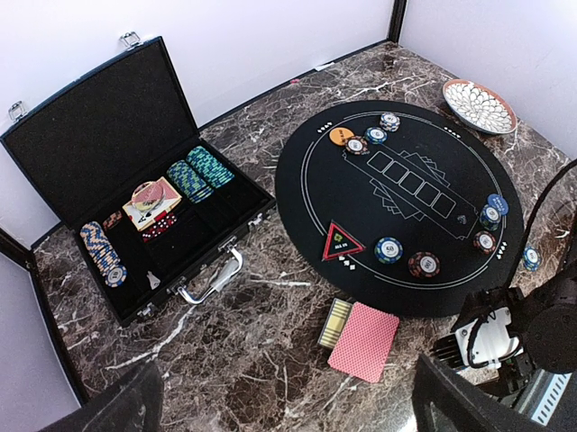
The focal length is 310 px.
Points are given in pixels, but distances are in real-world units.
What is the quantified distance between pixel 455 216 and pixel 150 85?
22.05 inches

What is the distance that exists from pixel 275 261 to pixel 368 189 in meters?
0.203

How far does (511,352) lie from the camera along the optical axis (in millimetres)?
223

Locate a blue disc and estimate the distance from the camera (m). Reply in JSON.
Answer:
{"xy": [497, 204], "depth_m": 0.480}

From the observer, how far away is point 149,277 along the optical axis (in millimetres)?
428

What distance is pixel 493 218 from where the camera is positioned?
452 millimetres

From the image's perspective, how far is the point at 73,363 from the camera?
364 millimetres

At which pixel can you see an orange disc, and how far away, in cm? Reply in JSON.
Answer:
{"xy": [341, 135], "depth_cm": 58.2}

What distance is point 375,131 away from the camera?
574mm

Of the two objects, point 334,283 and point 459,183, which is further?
point 459,183

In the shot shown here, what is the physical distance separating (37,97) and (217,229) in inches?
14.23

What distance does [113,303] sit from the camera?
1.266ft

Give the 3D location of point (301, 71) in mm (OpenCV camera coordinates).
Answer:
(53, -371, 729)

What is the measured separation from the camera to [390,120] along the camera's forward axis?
1.933 ft

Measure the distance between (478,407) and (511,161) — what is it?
0.702 m

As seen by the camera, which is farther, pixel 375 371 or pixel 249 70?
pixel 249 70

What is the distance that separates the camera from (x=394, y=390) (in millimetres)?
343

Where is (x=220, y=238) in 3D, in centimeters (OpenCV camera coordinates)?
(-8.6, 3.1, 43.8)

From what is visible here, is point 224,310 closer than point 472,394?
No

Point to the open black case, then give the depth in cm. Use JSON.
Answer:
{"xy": [54, 152], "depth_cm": 37.6}
